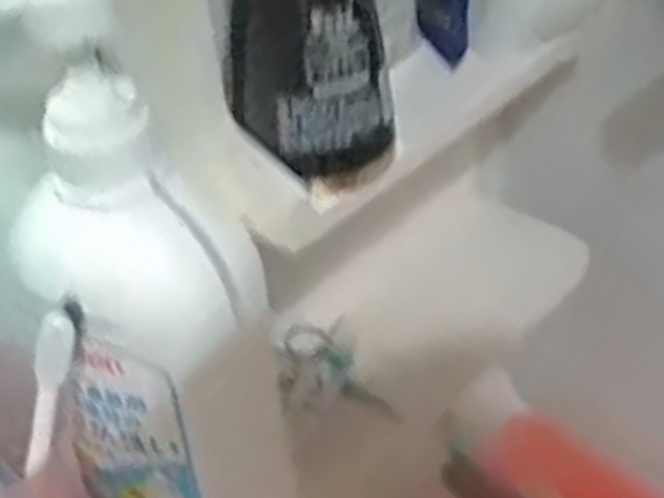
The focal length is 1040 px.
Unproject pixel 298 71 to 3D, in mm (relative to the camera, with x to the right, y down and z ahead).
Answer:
(-12, -62, 365)

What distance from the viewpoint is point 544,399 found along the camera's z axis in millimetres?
763

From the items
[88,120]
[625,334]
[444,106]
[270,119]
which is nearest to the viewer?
[88,120]

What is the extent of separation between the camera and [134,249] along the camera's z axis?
349 millimetres

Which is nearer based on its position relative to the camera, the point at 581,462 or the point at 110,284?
the point at 110,284

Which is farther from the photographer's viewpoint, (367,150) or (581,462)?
(581,462)

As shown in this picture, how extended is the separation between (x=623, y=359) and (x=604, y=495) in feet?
0.357

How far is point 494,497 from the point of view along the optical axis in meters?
0.627

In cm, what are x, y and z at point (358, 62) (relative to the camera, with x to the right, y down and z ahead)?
(0.9, -6.6, 36.5)

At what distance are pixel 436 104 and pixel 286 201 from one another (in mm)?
116

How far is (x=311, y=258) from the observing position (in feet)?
2.083

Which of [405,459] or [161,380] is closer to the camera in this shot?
[161,380]

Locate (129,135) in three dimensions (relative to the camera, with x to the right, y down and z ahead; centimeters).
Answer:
(-6.6, -3.7, 34.4)

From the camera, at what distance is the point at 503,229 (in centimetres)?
61.7

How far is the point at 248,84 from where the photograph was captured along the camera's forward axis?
0.372 m

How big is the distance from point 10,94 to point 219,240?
11.0cm

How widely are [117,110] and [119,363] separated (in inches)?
3.44

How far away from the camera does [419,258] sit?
624mm

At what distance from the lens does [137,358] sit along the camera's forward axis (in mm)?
359

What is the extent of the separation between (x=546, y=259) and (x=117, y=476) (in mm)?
300

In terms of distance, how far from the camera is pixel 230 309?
36.3cm

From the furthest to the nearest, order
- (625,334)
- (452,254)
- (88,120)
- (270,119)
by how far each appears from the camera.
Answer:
(625,334)
(452,254)
(270,119)
(88,120)

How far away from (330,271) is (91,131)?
30.9 cm
